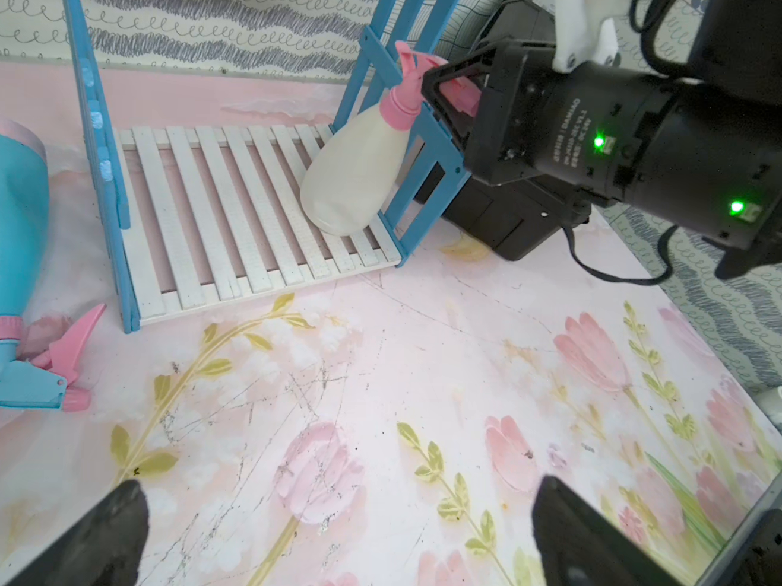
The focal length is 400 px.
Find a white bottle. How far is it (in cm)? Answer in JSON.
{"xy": [354, 174], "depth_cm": 37.3}
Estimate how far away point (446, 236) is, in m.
0.529
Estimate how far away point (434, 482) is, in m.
0.348
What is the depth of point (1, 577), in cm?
23.1
